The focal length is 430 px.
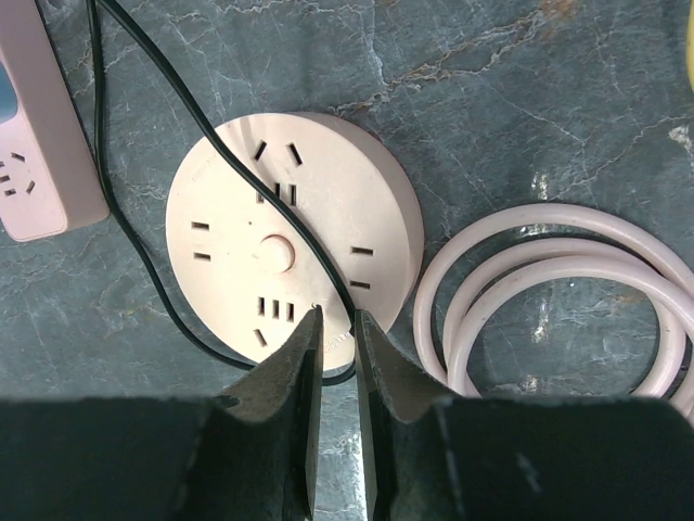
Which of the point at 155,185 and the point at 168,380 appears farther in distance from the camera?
the point at 168,380

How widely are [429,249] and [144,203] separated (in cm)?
13.9

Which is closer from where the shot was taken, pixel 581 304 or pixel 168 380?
pixel 581 304

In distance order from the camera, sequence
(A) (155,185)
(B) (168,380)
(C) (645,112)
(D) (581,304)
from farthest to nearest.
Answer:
(B) (168,380)
(A) (155,185)
(D) (581,304)
(C) (645,112)

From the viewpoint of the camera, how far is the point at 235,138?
14.9 centimetres

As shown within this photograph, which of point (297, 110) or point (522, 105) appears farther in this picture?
point (297, 110)

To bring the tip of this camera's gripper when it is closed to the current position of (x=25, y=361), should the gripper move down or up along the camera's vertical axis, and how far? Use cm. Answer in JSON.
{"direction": "down", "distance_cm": 4.6}

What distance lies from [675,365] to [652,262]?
1.53 inches

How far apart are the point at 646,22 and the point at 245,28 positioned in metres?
0.137

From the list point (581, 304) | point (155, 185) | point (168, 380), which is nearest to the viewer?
point (581, 304)

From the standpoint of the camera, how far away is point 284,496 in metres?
0.063

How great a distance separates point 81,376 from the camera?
0.264 metres

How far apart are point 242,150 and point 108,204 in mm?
104

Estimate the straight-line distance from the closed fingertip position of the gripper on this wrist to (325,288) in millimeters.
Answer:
14

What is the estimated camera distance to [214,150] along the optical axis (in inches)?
6.02

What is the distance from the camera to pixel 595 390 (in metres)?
0.164

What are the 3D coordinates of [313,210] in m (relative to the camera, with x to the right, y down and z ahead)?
(-0.011, -0.018, 0.148)

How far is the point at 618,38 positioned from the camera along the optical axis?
13.0cm

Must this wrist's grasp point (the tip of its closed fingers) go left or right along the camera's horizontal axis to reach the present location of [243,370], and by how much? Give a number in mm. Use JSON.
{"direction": "left", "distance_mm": 51}

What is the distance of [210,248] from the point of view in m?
0.167

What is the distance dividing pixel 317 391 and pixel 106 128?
17.1 centimetres

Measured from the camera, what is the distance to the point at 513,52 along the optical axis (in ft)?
0.457

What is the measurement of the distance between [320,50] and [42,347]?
253mm

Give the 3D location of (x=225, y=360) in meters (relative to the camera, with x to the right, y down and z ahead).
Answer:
(-0.062, 0.051, 0.219)

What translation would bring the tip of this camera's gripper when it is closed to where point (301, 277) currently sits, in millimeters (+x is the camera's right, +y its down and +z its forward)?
(-14, -15, 8)

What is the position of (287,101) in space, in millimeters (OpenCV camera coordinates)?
(-23, -64, 169)

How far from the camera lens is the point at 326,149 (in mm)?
140
